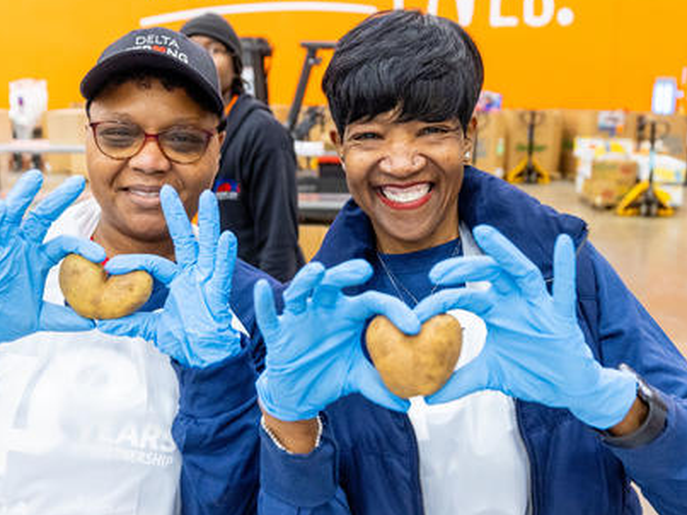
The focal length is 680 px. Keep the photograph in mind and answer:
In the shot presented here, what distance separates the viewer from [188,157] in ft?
3.39

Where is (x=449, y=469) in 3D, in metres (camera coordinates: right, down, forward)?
(0.15, 0.29, 0.96)

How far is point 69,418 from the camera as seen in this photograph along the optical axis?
3.21 ft

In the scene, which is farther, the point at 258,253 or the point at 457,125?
the point at 258,253

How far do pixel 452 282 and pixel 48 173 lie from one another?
8.32 metres

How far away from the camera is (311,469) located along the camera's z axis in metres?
0.85

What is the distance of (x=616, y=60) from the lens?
1082 centimetres

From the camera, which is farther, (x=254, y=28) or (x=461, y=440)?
(x=254, y=28)

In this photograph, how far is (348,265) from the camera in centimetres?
74

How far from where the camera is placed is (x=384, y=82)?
0.90 meters

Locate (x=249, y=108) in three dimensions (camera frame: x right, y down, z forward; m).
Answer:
(-0.34, -0.54, 2.47)

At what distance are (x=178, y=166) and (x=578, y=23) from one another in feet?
36.0

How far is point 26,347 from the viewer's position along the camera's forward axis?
102 centimetres

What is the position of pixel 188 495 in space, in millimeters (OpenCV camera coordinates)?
(-219, 336, 981)

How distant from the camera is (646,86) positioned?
10904mm

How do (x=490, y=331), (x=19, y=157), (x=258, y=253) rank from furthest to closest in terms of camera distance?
(x=19, y=157), (x=258, y=253), (x=490, y=331)

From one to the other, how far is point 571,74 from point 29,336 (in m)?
11.1

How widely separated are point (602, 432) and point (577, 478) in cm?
11

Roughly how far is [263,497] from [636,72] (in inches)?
455

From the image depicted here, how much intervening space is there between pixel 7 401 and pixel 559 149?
35.2 feet

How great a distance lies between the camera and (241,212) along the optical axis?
2.49 metres

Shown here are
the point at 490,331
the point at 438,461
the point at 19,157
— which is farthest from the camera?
the point at 19,157

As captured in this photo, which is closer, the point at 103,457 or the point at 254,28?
the point at 103,457
